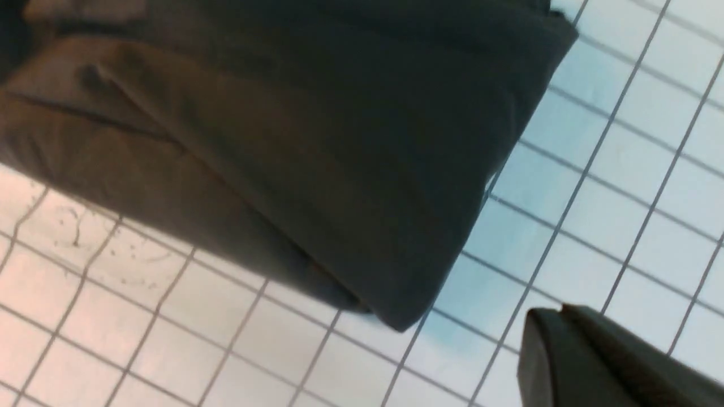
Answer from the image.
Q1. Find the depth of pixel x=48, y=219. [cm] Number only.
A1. 31.2

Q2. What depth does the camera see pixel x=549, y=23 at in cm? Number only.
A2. 29.4

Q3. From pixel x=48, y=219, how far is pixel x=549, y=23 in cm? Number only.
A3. 31.8

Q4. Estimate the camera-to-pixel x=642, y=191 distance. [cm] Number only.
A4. 32.3

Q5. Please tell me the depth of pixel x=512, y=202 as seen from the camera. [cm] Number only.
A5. 32.1

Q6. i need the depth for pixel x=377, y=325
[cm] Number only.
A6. 31.4

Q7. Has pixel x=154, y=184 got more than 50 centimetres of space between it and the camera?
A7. No

